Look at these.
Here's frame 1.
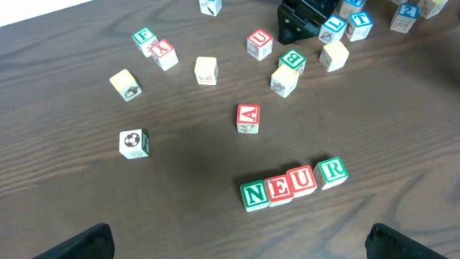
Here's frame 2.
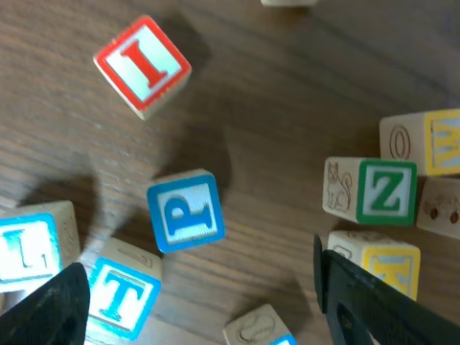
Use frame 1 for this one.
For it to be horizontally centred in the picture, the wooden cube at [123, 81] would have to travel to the right.
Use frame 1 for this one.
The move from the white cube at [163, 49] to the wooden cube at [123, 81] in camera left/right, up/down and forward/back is 53 mm left, 54 mm down and 21 mm back.
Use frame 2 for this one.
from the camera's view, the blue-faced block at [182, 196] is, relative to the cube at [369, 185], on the left.
